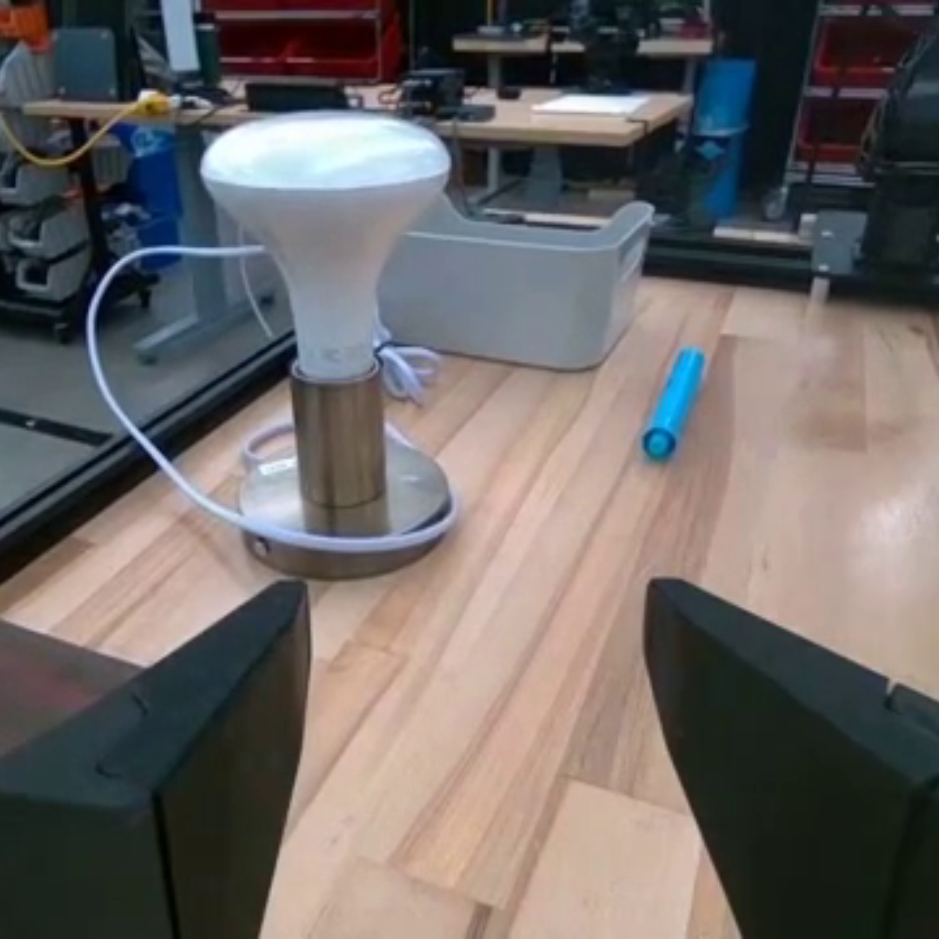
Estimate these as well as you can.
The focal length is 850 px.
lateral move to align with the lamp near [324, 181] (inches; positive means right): -1.6
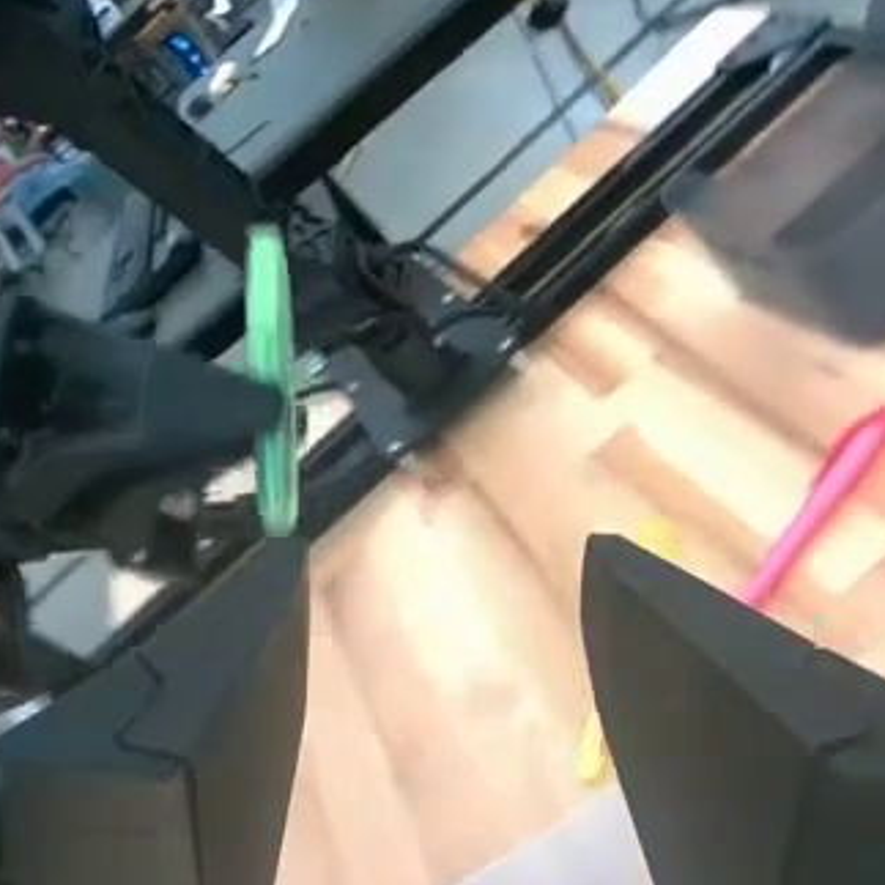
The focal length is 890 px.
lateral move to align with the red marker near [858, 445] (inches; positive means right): +8.7
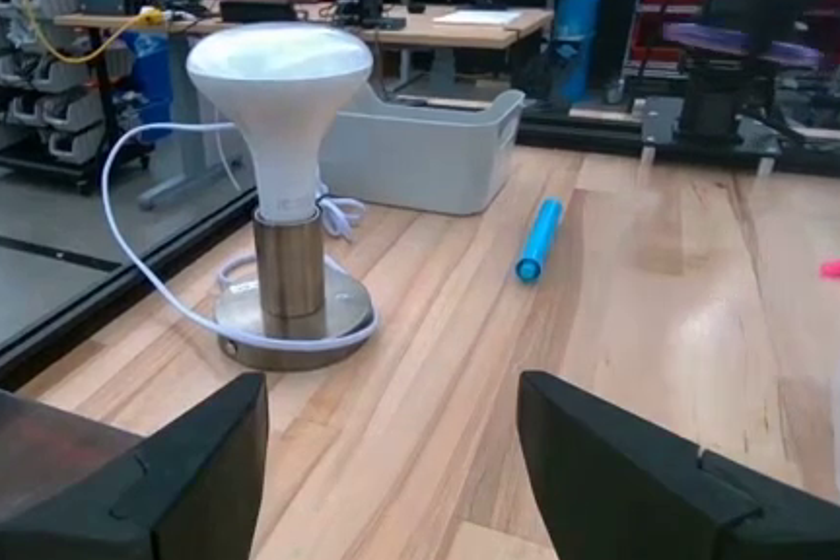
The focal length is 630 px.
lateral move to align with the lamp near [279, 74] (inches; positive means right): -1.6
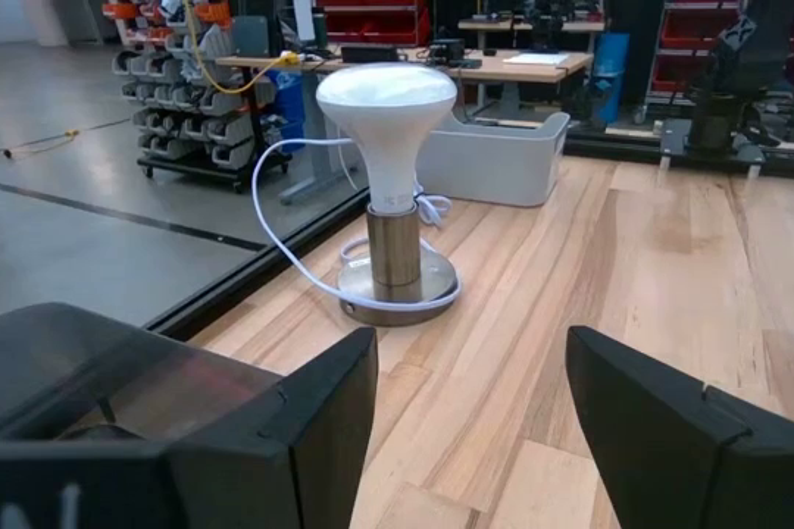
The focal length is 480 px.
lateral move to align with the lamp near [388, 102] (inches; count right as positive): -1.5
